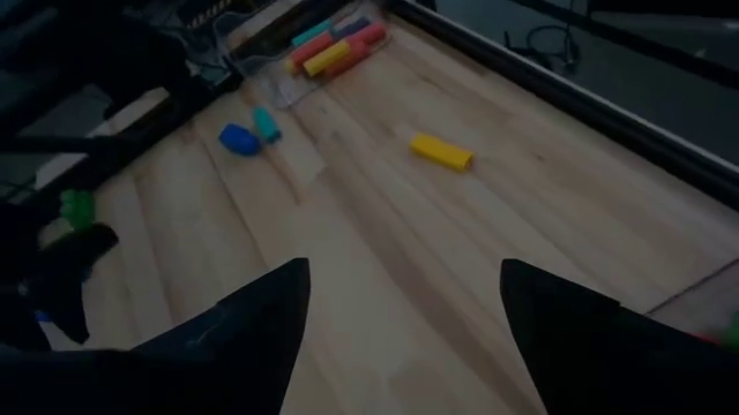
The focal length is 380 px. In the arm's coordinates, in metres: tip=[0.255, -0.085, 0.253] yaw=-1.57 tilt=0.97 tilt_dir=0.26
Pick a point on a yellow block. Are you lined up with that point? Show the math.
Yellow block: at (437, 150)
Spot straight below the gripper: (492, 386)
Offset right in the image ≈ -0.022 m
Offset up in the image ≈ 0.255 m
Image right, in the arm's axes = (cos(yaw), sin(yaw)) = (cos(-1.57), sin(-1.57)) = (0.001, -1.000)
Image up, in the arm's axes = (-sin(yaw), cos(yaw)) = (1.000, 0.001)
Move = offset right * image right + offset up * image up = -0.022 * (0.001, -1.000) + 0.255 * (1.000, 0.001) = (0.255, 0.022) m
New position = tip + move = (0.255, -0.085) + (0.255, 0.022) = (0.510, -0.063) m
Length of the move = sqrt(0.255^2 + 0.022^2) = 0.256 m
Lined up (within 0.02 m)? 0.256 >= 0.02, so no
